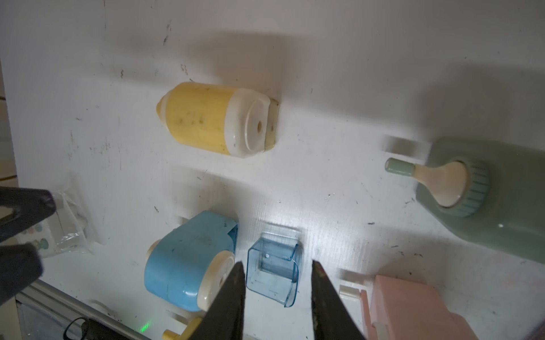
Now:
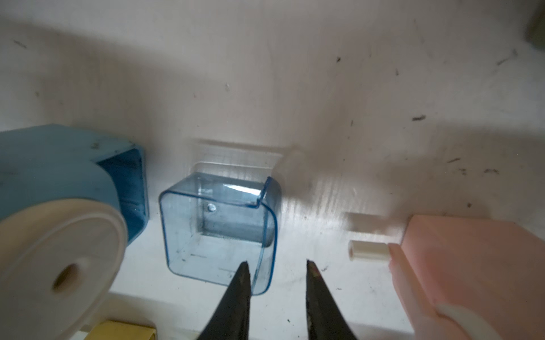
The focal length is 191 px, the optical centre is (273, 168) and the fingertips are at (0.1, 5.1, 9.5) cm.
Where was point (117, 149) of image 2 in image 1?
[231, 227]
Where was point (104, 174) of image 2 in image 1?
[230, 239]
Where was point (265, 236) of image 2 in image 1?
[293, 275]
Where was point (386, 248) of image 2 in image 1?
[358, 291]
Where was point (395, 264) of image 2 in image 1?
[361, 302]
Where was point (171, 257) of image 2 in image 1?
[247, 280]
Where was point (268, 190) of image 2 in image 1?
[296, 251]
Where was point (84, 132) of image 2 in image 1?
[217, 215]
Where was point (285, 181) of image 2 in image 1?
[305, 246]
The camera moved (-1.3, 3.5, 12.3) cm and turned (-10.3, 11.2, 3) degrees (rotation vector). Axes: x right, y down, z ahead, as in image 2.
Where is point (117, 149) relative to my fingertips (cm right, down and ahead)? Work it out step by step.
Same point in image 1: (231, 227)
Lens distortion: small
Without the rotation = (231, 227) rotated by (10.3, -11.2, -3) degrees = (195, 197)
Disparity in x = 195 - 117 = 78 px
Pixels from centre = 195 - 273 = -78 px
Depth = (focal length · move right - pixels from centre · move ahead) / disparity = (191 · (-1.3) - (-78) · 12.3) / 78 = (-248.3 - (-959.4)) / 78 = 711.1 / 78 = 9.1 cm
Right of the camera = (x - centre x) · depth / focal length = (117 - 273) · 9.1 / 191 = -7.4 cm
Down from the camera = (y - centre y) · depth / focal length = (149 - 168) · 9.1 / 191 = -0.9 cm
Offset = (right, down, depth) - fingertips = (-7.4, -0.9, 9.1) - (0.1, 5.1, 9.5) = (-7.5, -6.0, -0.4) cm
If I closed now, would that point be between the fingertips? no
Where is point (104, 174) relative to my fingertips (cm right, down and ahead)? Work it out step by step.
Same point in image 1: (230, 239)
Lens distortion: small
Without the rotation = (230, 239) rotated by (10.3, -11.2, -3) degrees = (195, 208)
Disparity in x = 195 - 104 = 91 px
Pixels from centre = 195 - 273 = -78 px
Depth = (focal length · move right - pixels from centre · move ahead) / disparity = (191 · (-1.3) - (-78) · 12.3) / 91 = (-248.3 - (-959.4)) / 91 = 711.1 / 91 = 7.8 cm
Right of the camera = (x - centre x) · depth / focal length = (104 - 273) · 7.8 / 191 = -6.9 cm
Down from the camera = (y - centre y) · depth / focal length = (174 - 168) · 7.8 / 191 = 0.2 cm
Offset = (right, down, depth) - fingertips = (-6.9, 0.2, 7.8) - (0.1, 5.1, 9.5) = (-7.0, -4.9, -1.7) cm
If I closed now, would that point be between the fingertips? no
